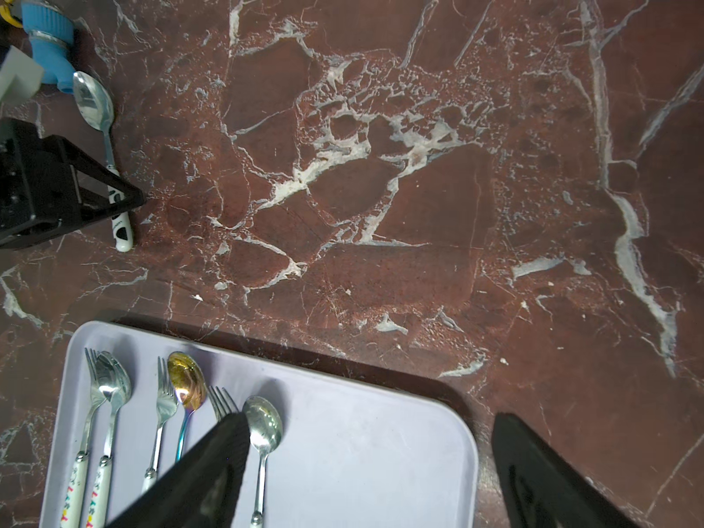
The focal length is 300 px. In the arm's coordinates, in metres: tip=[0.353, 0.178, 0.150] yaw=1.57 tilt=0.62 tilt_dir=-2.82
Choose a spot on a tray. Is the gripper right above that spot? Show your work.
Tray: at (362, 481)
Where the gripper would land: (408, 353)
Gap right in the image ~ -0.036 m
Gap up in the image ~ -0.091 m
Image right, in the arm's axes = (cos(yaw), sin(yaw)) = (cos(1.57), sin(1.57)) = (0.001, 1.000)
Image up, in the arm's axes = (-sin(yaw), cos(yaw)) = (-1.000, 0.001)
Move = gap right * image right + gap up * image up = -0.036 * (0.001, 1.000) + (-0.091) * (-1.000, 0.001) = (0.091, -0.036) m
New position = tip + move = (0.353, 0.178) + (0.091, -0.036) = (0.444, 0.142) m
Distance to move = sqrt(0.091**2 + (-0.036)**2) = 0.098 m
Lined up (within 0.02 m)? 0.098 >= 0.02, so no
